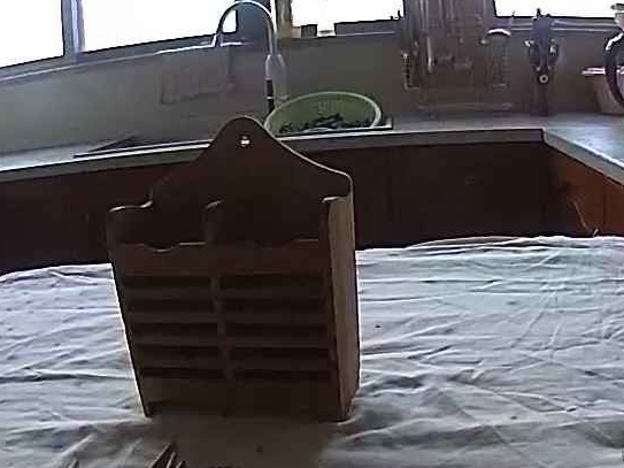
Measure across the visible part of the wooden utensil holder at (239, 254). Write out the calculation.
Actual size ≈ 19.0 cm
Edge pixels: (225, 125), (238, 412)
Size in the image = √((238 - 225)² + (412 - 125)²) = 287 px
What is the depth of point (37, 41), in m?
2.188
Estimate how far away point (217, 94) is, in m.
2.057
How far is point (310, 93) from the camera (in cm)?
204.3
